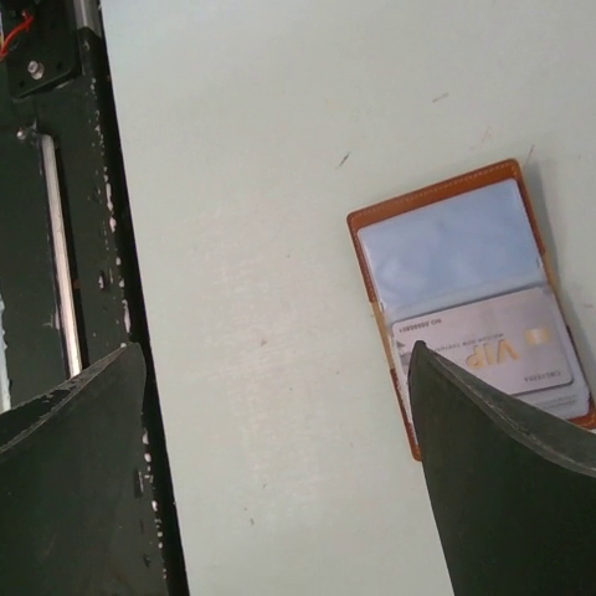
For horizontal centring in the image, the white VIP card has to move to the left.
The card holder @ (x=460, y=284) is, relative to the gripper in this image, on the right.
